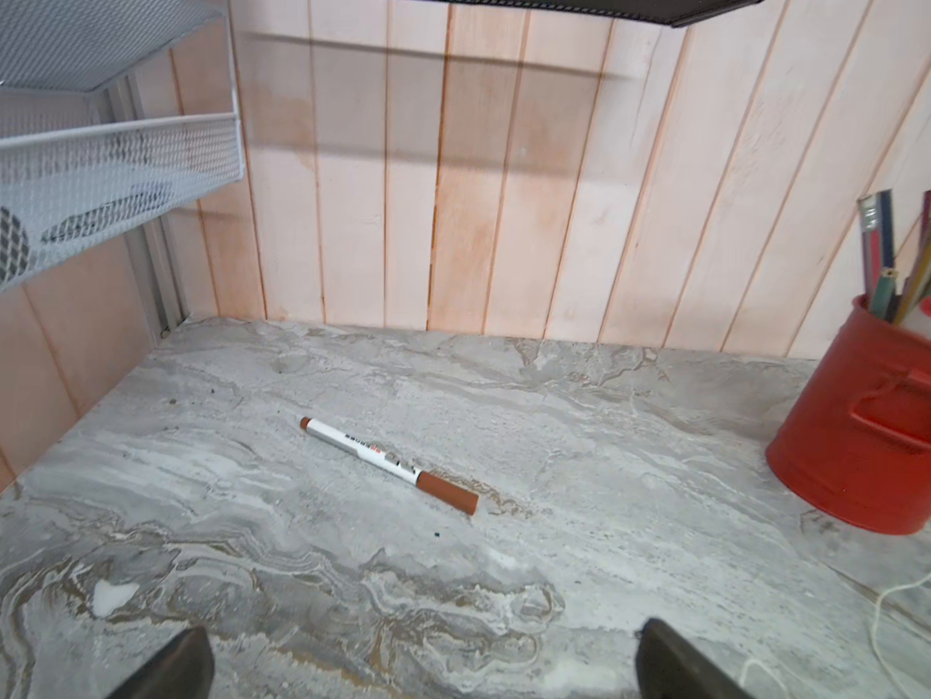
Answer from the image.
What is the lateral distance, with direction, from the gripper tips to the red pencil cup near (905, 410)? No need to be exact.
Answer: Right by 0.27 metres.
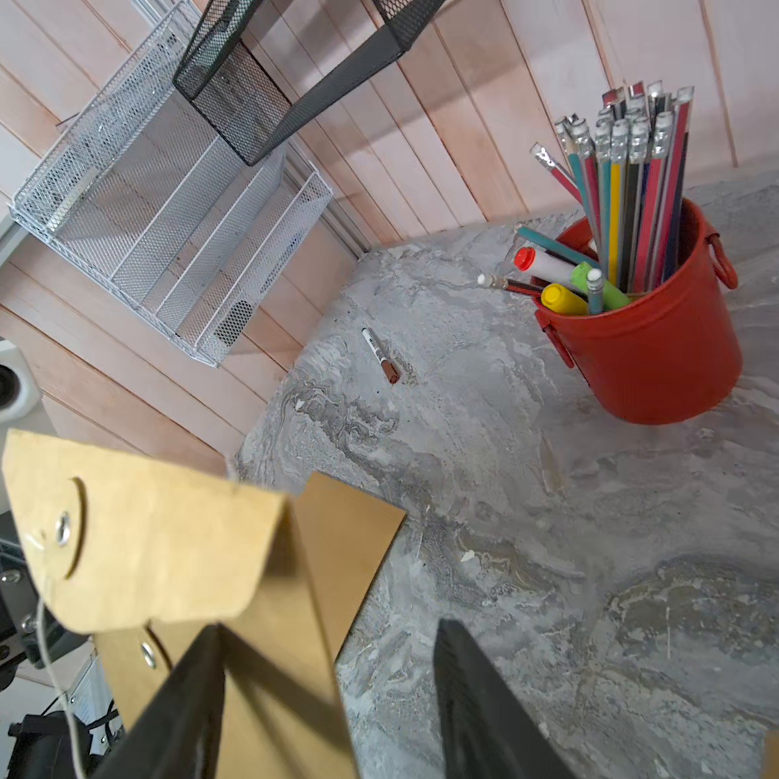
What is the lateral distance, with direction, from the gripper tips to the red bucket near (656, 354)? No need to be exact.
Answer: Right by 0.20 metres.
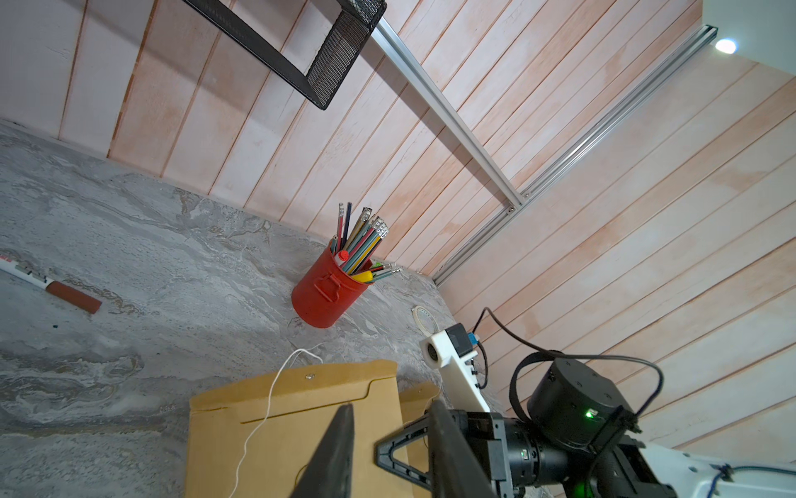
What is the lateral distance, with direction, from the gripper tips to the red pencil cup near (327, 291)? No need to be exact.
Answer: Left by 0.10 metres.
